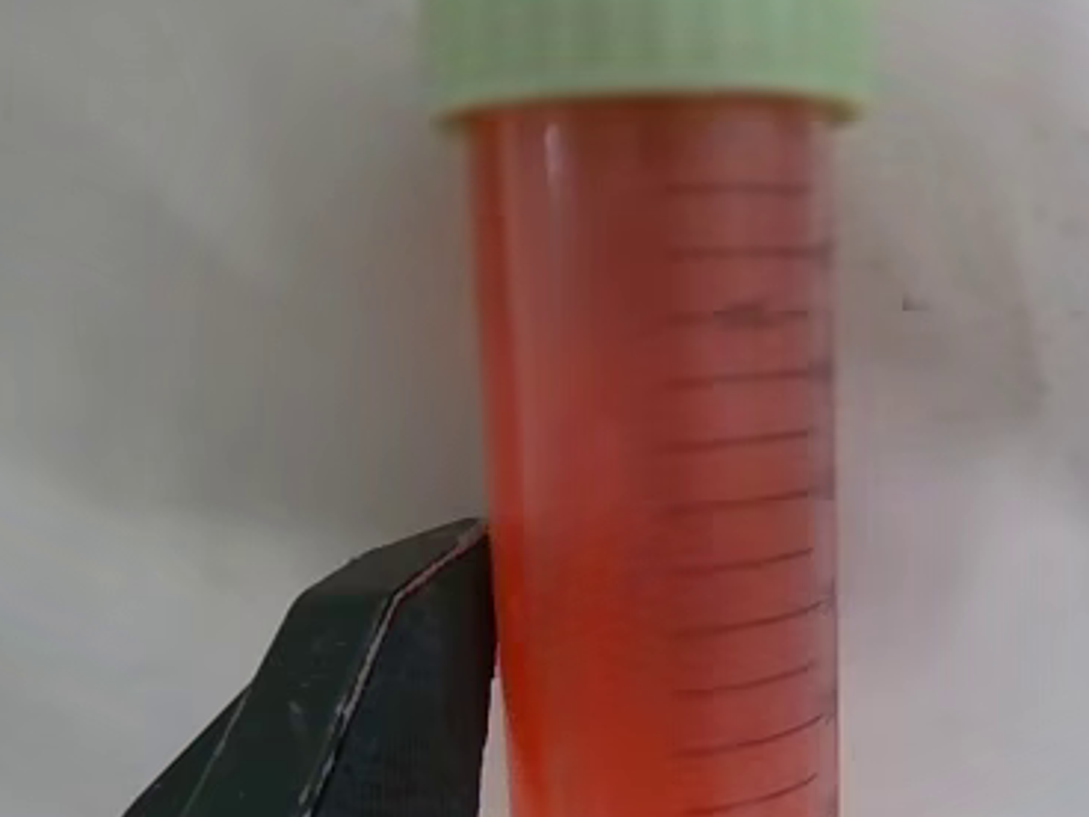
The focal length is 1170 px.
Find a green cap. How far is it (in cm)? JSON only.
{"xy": [617, 1], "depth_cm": 7.8}
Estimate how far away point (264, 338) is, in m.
0.097
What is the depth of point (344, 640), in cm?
7.4
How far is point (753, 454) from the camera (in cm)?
8.7
